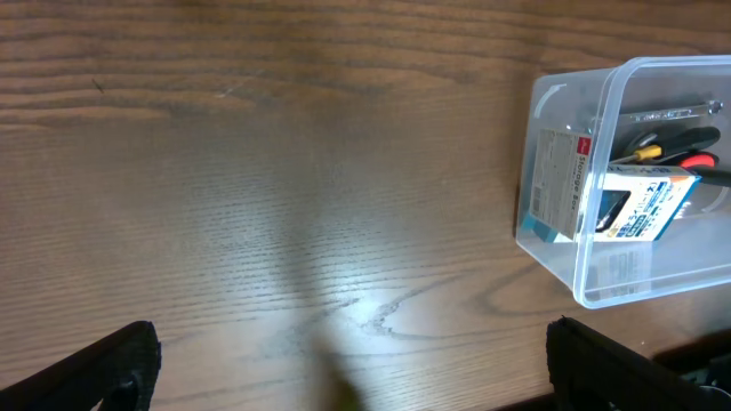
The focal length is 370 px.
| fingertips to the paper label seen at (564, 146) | 0.256 m |
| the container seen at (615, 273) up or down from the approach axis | Down |
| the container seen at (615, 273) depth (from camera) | 0.332 m |
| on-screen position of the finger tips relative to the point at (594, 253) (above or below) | Below |
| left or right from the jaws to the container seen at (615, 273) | Right |
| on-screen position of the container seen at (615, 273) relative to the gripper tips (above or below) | Above |
